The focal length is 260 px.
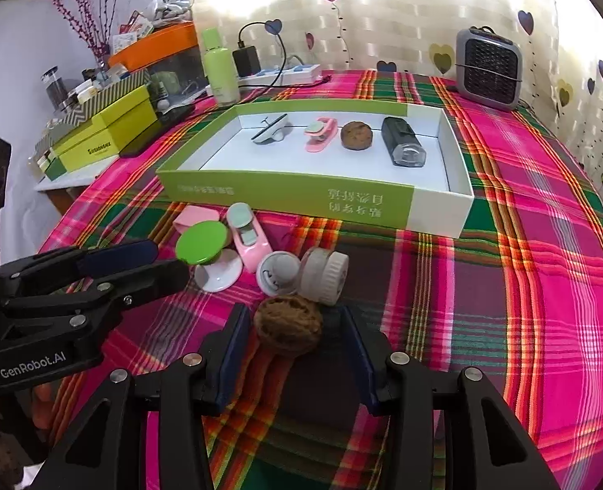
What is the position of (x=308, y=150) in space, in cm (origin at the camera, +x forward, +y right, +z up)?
(23.2, 0.7, 8.9)

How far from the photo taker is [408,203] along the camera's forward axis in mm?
137

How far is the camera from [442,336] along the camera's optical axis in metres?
0.110

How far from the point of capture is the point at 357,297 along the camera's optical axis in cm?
13.3

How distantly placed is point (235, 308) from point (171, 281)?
0.040 m

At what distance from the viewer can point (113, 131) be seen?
1.161 feet

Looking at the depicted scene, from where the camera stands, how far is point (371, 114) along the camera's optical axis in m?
0.233

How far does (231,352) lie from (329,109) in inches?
9.80

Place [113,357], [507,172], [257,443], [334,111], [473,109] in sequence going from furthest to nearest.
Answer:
1. [473,109]
2. [334,111]
3. [507,172]
4. [113,357]
5. [257,443]

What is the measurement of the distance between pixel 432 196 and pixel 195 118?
0.410 metres

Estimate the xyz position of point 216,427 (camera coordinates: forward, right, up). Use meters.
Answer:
(0.096, -0.040, -0.088)

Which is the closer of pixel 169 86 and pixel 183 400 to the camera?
pixel 183 400

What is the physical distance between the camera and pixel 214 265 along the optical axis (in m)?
0.153

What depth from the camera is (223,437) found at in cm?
9.2

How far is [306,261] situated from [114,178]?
34.9cm

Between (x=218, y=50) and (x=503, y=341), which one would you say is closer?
(x=503, y=341)

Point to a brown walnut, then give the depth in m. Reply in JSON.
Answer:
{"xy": [287, 329], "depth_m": 0.104}

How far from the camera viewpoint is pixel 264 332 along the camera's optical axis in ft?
0.350
